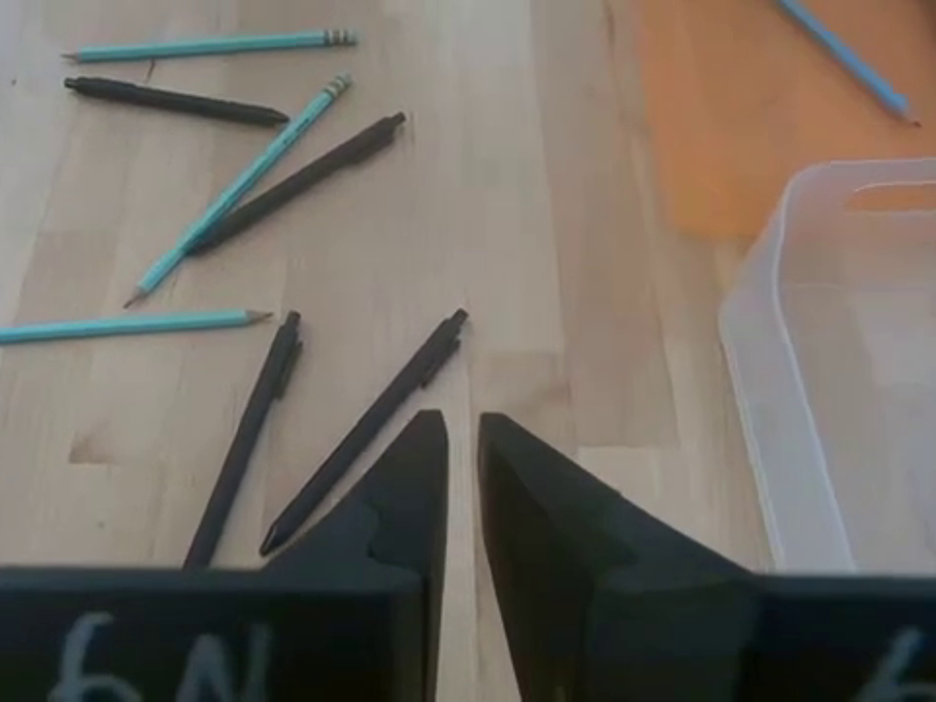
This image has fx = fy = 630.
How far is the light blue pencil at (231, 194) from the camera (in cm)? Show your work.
Physical span: about 19.0 cm
Edges: (125, 305), (348, 75)
Apparent span = sqrt((348 - 125)^2 + (305 - 75)^2) = 320 px
Distance from the camera = focal length * physical span / apparent span = 630 * 19.0 / 320 = 37.4 cm
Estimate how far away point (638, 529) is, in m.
0.066
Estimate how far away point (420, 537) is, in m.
0.066
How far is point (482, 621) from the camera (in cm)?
26.0
